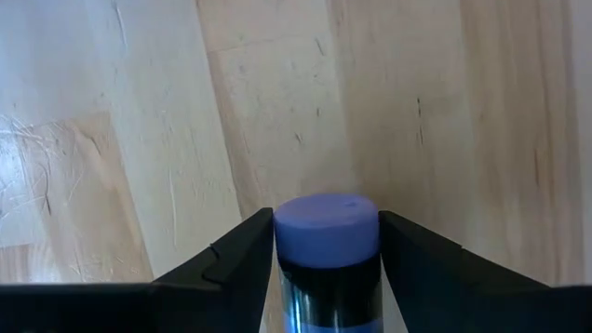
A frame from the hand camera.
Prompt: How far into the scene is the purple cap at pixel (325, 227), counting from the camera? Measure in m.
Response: The camera is 0.086 m from the purple cap at pixel (325, 227).

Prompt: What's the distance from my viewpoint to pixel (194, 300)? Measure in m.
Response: Maybe 0.045 m.

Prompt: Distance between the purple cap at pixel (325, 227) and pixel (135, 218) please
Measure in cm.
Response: They're about 8.4 cm apart.

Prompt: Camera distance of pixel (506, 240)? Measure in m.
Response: Estimated at 0.111 m.

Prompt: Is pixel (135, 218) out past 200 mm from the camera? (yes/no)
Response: no

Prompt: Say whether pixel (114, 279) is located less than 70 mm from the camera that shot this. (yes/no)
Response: no

